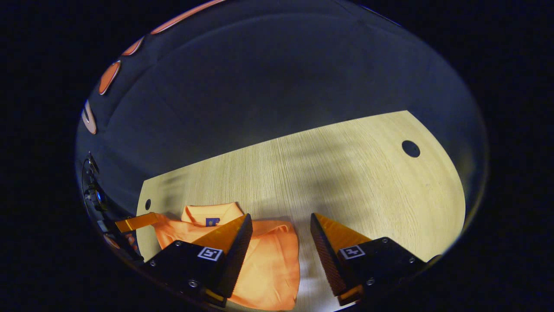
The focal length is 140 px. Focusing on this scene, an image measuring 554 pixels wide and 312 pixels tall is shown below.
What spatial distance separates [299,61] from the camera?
157 millimetres

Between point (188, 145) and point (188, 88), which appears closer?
point (188, 88)

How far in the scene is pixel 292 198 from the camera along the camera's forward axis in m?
0.230

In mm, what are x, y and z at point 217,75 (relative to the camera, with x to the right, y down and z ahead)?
(-91, -145, 160)

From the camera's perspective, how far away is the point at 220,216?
24.1 centimetres

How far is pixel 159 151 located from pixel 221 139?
0.211m

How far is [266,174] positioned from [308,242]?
0.553 feet

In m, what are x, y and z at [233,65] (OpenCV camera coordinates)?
(-0.064, -0.155, 0.149)

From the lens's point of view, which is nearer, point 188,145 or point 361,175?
point 361,175

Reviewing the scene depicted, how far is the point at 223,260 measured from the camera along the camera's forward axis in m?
0.061

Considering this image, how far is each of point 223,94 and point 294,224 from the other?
26.8 centimetres

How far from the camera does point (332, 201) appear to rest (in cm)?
20.6

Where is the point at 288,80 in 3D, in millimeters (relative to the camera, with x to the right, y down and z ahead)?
(17, -145, 190)

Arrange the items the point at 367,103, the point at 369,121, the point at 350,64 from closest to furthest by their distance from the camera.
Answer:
1. the point at 350,64
2. the point at 367,103
3. the point at 369,121

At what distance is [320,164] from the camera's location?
26.0 cm

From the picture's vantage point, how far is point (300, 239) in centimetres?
18.0

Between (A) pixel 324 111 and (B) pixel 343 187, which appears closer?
(B) pixel 343 187

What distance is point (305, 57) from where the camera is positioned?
150 millimetres

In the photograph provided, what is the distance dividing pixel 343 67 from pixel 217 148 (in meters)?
0.345

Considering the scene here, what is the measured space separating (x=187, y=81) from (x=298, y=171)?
27.2 centimetres

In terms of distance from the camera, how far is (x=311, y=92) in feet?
0.714

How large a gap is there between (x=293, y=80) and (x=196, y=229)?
0.374 m

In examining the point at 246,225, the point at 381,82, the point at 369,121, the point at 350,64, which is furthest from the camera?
the point at 369,121
